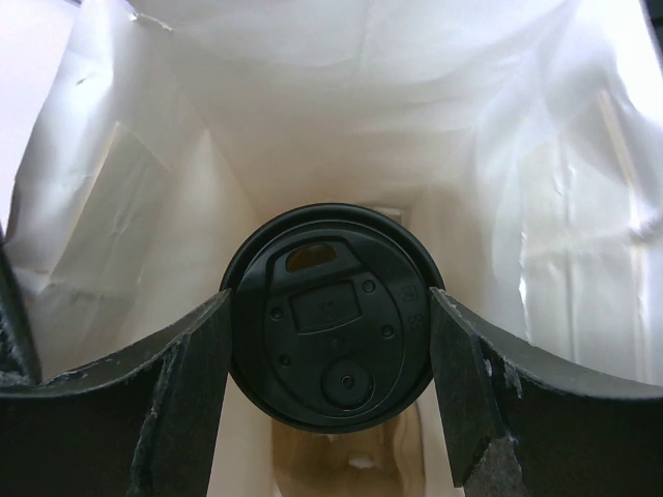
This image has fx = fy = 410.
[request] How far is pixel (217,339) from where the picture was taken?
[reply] Approx. 0.121 m.
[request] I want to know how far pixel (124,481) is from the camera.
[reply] Approx. 0.072 m.
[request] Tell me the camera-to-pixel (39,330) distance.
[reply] Approx. 0.096 m.
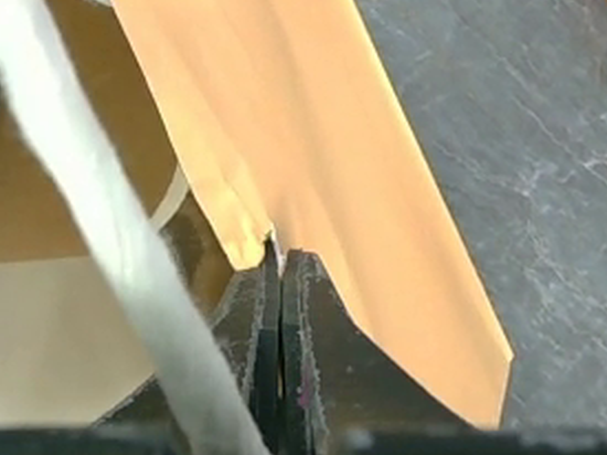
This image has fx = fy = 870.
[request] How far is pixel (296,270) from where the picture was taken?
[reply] Approx. 0.133 m.
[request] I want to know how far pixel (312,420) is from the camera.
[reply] Approx. 0.082 m.
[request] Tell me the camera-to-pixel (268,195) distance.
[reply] Approx. 0.150 m.
